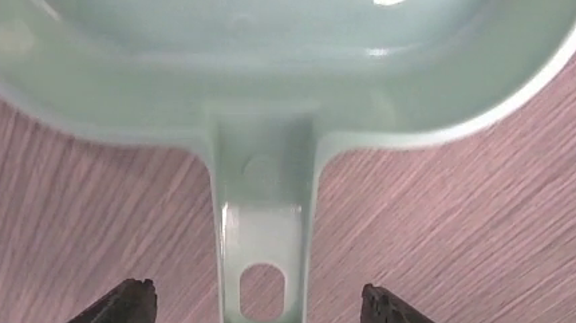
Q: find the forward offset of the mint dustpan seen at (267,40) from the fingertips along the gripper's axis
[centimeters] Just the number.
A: 3.6
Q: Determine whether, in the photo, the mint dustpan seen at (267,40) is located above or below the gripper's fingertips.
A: above
